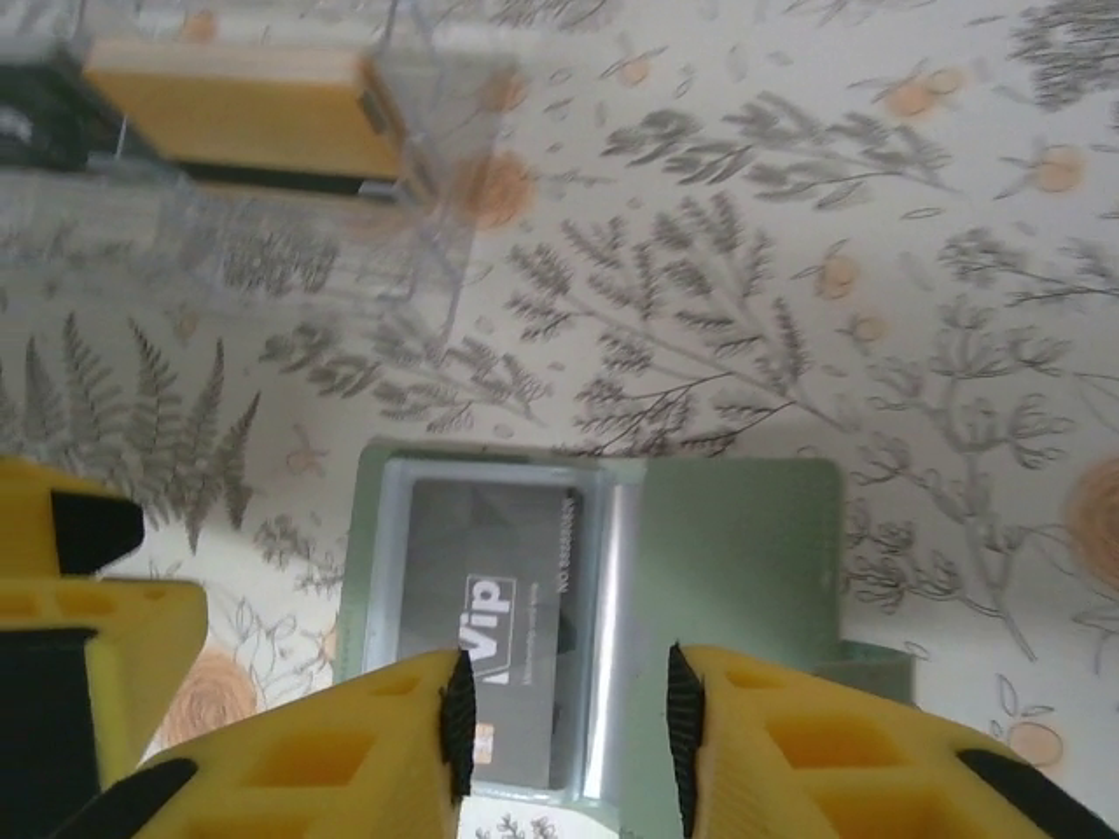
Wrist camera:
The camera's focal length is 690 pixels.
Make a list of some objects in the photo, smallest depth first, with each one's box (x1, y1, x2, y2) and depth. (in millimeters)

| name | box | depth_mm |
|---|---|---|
| yellow wooden eraser | [84, 38, 404, 182] | 178 |
| gray plastic card | [364, 458, 608, 799] | 208 |
| clear plastic container | [0, 0, 514, 339] | 269 |

